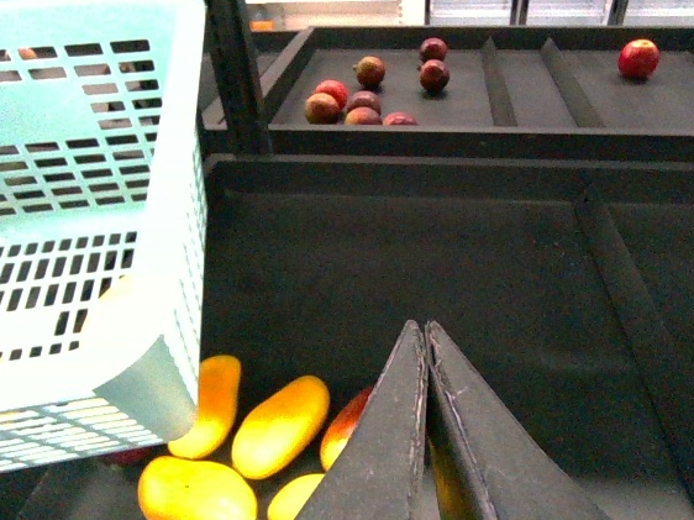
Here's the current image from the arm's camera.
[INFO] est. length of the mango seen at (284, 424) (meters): 0.118
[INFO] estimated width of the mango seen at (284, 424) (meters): 0.063
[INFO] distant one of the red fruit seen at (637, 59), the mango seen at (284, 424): red fruit
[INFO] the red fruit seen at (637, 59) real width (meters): 0.093
